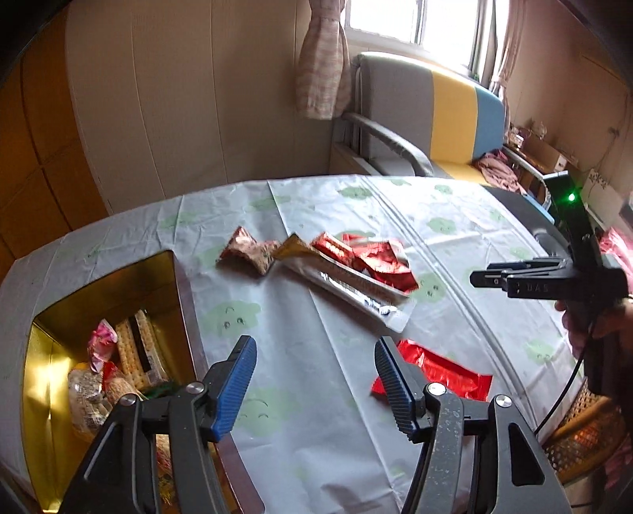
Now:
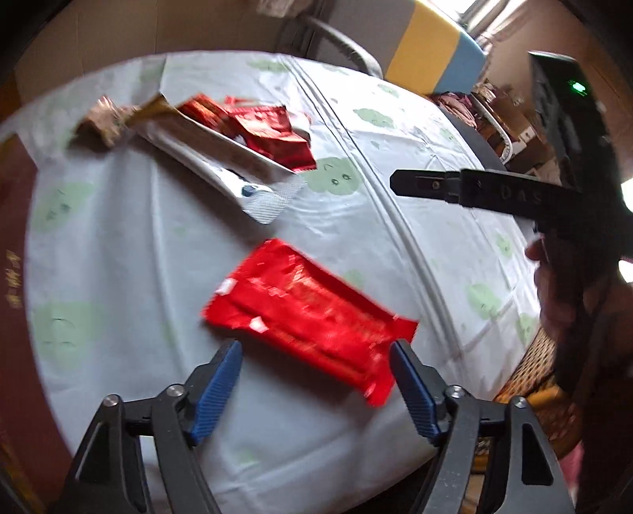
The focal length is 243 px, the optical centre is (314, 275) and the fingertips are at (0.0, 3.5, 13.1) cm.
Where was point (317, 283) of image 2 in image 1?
[433, 362]
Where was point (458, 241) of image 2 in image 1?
[516, 314]
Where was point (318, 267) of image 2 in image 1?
[432, 353]
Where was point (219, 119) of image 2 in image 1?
[349, 259]
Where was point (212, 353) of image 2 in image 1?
[379, 411]
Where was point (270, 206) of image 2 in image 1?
[401, 321]
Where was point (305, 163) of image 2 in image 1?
[411, 285]
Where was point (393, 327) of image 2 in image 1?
[477, 381]
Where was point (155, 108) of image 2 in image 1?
[295, 246]
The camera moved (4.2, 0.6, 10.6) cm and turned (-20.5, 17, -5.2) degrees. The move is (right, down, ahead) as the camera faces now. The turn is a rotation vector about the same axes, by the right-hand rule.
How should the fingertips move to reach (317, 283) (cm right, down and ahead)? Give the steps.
Same point in image 1: (433, 362)
Lens distortion: too large to triangulate
Depth ≈ 14.0 cm
Right of the camera = (x - centre x) * depth / focal length = (317 - 314) * 14.0 / 243 = 0.2 cm
Down from the camera = (y - centre y) * depth / focal length = (283 - 275) * 14.0 / 243 = 0.5 cm
Offset = (right, down, depth) - fingertips = (0.2, 0.5, 14.0) - (0.0, 3.5, 13.1) = (0.2, -3.0, 0.9) cm
Between the fingers? no
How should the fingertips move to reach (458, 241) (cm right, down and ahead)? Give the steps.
Same point in image 1: (516, 314)
Lens distortion: too large to triangulate
Depth ≈ 23.7 cm
Right of the camera ≈ 16.3 cm
Down from the camera ≈ -3.9 cm
Offset = (right, down, depth) - fingertips = (16.3, -3.9, 23.7) - (0.0, 3.5, 13.1) = (16.3, -7.4, 10.6) cm
Between the fingers? no
